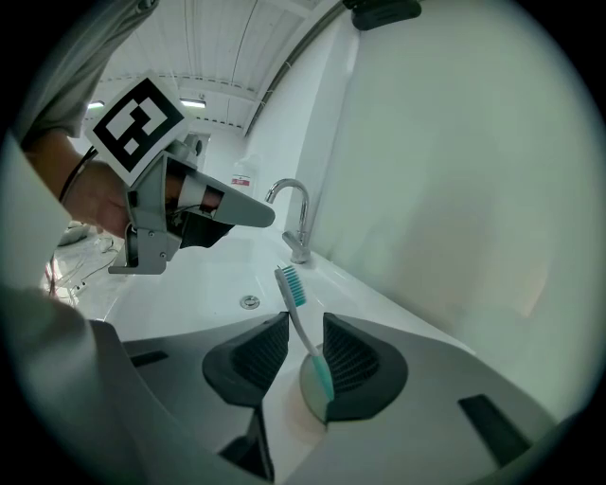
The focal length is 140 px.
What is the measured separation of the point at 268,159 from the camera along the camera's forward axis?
1.12 meters

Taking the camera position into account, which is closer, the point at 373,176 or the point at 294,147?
the point at 373,176

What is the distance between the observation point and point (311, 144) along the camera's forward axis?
62.1cm

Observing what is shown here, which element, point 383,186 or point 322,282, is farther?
point 383,186

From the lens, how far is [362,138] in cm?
50.5

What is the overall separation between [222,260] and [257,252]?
0.636 ft

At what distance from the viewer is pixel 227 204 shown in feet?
0.43

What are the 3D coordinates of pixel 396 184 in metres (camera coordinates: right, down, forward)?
(0.293, -0.189, 0.397)

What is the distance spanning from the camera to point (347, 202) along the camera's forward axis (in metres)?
0.57

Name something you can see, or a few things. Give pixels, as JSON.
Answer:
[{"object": "cup", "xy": [310, 386]}, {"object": "toothbrush", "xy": [293, 288]}]

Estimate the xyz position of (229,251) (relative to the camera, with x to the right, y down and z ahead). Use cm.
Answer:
(-37.7, 4.3, 66.8)

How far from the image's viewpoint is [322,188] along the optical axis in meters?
0.72

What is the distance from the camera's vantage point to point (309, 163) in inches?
25.63

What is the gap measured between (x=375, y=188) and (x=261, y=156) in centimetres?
137.1

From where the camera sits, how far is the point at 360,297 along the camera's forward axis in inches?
12.53

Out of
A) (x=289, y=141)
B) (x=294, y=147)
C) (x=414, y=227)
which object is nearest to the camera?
(x=414, y=227)

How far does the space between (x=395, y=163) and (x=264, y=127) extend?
6.042ft

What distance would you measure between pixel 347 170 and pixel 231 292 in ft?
2.31
